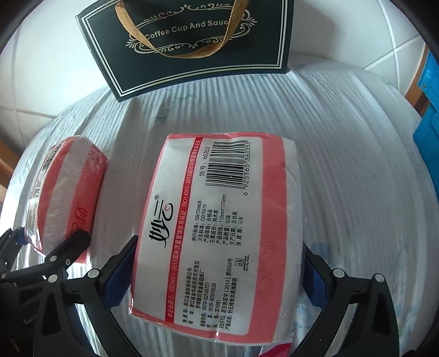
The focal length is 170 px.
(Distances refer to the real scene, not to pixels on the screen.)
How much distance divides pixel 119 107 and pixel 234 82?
17.7 centimetres

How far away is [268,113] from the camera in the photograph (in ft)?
0.557

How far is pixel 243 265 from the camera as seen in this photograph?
0.072 m

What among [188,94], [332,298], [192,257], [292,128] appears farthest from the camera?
[188,94]

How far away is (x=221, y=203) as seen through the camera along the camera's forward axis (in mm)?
86

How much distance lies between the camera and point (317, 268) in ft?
0.231

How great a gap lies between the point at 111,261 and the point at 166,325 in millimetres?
46

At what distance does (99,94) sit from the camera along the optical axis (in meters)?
0.255

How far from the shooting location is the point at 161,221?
86mm

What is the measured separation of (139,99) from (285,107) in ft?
0.668

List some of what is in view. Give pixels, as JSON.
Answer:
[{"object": "blue crate", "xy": [431, 108]}]

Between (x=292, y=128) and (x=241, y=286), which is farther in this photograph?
(x=292, y=128)

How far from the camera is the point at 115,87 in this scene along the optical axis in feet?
0.631

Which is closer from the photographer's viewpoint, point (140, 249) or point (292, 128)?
point (140, 249)

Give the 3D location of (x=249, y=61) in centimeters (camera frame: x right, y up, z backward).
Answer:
(4.8, 18.0, -19.0)

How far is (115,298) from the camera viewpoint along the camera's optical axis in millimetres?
62

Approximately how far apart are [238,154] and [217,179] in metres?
0.020

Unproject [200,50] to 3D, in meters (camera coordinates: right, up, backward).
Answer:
(-0.020, 0.176, -0.165)
